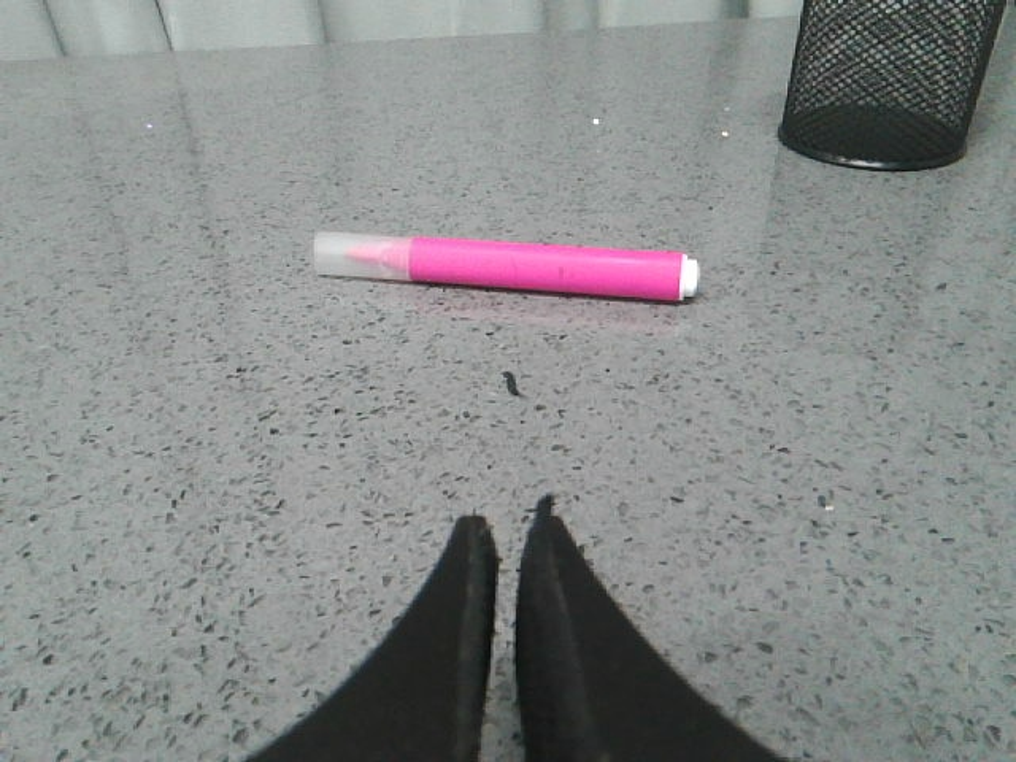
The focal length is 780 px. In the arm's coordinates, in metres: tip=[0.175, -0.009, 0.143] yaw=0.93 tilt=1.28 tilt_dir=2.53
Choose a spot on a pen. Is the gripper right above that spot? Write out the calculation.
Pen: pixel (524, 265)
Where the gripper would land: (526, 725)
Gap right in the picture ≈ 0.003 m
Gap up in the picture ≈ 0.151 m
Picture right, in the arm's axes = (cos(yaw), sin(yaw)) = (cos(0.93), sin(0.93)) = (0.598, 0.802)
Picture up, in the arm's axes = (-sin(yaw), cos(yaw)) = (-0.802, 0.598)
Move = gap right · picture right + gap up · picture up = 0.003 · (0.598, 0.802) + 0.151 · (-0.802, 0.598) = (-0.119, 0.093) m
Goal = tip + move = (0.175, -0.009) + (-0.119, 0.093) = (0.056, 0.084) m
Length of the move = √((-0.119)² + 0.093²) = 0.151 m
Lined up (within 0.02 m)? 0.151 ≥ 0.02, so no
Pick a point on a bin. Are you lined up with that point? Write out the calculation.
Bin: pixel (889, 80)
Where the gripper would land: (526, 725)
Gap right in the picture ≈ 0.162 m
Gap up in the picture ≈ 0.263 m
Picture right, in the arm's axes = (cos(yaw), sin(yaw)) = (cos(0.93), sin(0.93)) = (0.598, 0.802)
Picture up, in the arm's axes = (-sin(yaw), cos(yaw)) = (-0.802, 0.598)
Move = gap right · picture right + gap up · picture up = 0.162 · (0.598, 0.802) + 0.263 · (-0.802, 0.598) = (-0.114, 0.287) m
Goal = tip + move = (0.175, -0.009) + (-0.114, 0.287) = (0.061, 0.278) m
Length of the move = √((-0.114)² + 0.287²) = 0.309 m
Lined up (within 0.02 m)? 0.309 ≥ 0.02, so no
